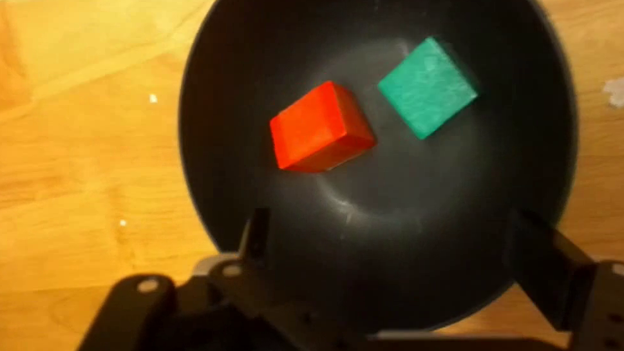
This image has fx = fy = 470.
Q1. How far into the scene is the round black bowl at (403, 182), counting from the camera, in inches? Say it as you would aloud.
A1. ten inches

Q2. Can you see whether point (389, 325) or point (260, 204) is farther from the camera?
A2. point (260, 204)

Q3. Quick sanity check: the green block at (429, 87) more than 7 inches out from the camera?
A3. yes

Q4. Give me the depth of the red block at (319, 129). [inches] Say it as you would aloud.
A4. nine inches

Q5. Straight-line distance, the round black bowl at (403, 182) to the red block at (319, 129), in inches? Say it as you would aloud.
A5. two inches

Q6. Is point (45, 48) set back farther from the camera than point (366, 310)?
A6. yes

